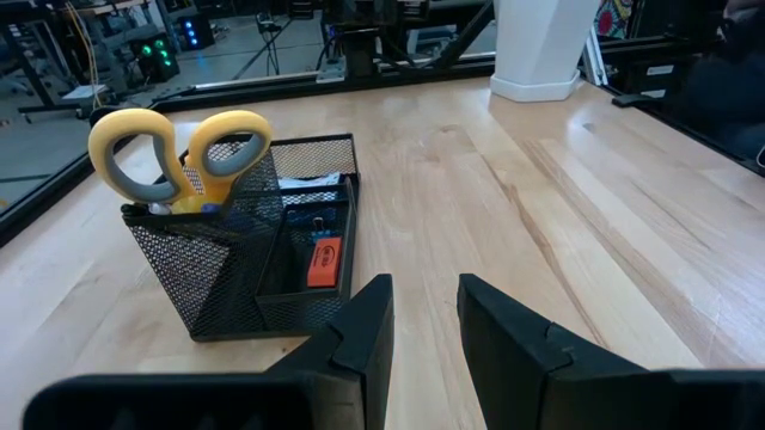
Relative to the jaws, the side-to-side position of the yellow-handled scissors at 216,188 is 10.3cm left.
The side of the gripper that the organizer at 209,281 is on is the left.
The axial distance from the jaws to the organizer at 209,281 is 10.4cm.
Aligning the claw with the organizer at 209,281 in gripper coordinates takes 11.4cm left and 5.7cm down.
